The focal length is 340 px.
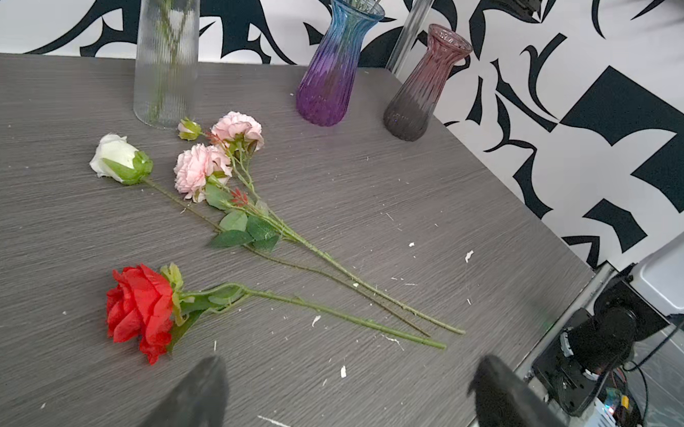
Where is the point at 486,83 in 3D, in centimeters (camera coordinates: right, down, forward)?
(36.9, -31.4, 84.7)

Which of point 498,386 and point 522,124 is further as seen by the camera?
point 522,124

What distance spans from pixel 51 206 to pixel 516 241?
2.379ft

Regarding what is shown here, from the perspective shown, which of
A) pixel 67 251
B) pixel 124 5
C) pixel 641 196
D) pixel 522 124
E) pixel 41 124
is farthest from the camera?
pixel 522 124

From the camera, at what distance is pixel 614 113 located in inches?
26.31

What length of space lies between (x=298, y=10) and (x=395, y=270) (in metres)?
0.589

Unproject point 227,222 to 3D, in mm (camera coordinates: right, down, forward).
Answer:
(-147, 8, 448)

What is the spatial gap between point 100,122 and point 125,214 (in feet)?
0.542

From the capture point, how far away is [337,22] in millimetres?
559

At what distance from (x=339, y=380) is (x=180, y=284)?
0.195 metres

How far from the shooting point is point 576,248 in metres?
0.785

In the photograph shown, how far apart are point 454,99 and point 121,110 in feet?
2.571

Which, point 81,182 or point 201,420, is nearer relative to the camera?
point 201,420

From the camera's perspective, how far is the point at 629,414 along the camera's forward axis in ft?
1.635

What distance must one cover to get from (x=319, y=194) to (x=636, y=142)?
2.055ft

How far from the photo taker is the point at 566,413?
0.463m

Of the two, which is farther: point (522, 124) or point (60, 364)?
point (522, 124)

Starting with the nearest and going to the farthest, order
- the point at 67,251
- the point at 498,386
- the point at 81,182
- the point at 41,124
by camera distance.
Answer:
the point at 498,386, the point at 67,251, the point at 81,182, the point at 41,124

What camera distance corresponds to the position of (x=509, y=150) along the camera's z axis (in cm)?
84.6

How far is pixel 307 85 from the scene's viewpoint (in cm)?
64.0

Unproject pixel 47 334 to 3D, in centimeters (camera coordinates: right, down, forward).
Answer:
(-26.1, 9.9, 31.9)

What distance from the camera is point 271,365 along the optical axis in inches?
14.69

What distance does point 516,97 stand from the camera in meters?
0.799
